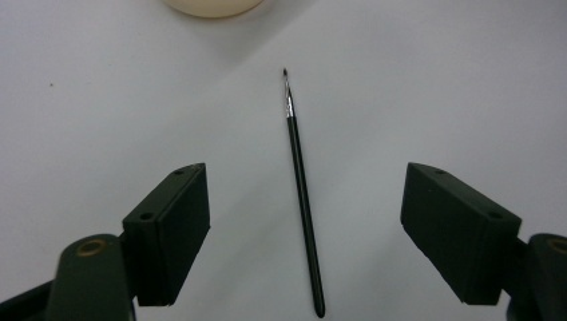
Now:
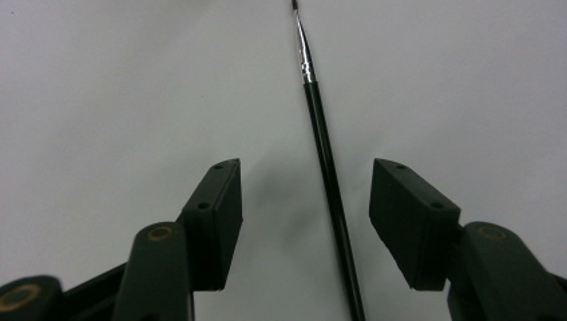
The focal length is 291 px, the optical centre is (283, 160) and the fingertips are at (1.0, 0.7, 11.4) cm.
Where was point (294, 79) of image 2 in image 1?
[281, 115]
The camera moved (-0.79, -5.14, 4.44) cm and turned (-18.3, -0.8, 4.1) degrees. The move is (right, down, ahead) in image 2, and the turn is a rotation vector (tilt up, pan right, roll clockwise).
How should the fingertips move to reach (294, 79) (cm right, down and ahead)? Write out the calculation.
In image 1: (281, 115)
Lens distortion: small
Without the rotation = (281, 115) rotated by (18.3, 0.8, -4.1) degrees = (278, 11)
Parallax in y = 11 - 79 = -68 px
Pixels from centre = 11 - 160 = -149 px
Depth = (focal length * move down - pixels from centre * move ahead) / parallax = (291 * (-5.14) - (-149) * 4.44) / (-68) = (-1495.74 - (-661.56)) / (-68) = -834.18 / (-68) = 12.3 cm
Right of the camera = (x - centre x) * depth / focal length = (294 - 283) * 12.3 / 291 = 0.5 cm
Down from the camera = (y - centre y) * depth / focal length = (79 - 160) * 12.3 / 291 = -3.4 cm
Offset = (right, down, depth) - fingertips = (0.5, -3.4, 12.3) - (1.0, 0.7, 11.4) = (-0.5, -4.1, 0.9) cm
Between the fingers? no
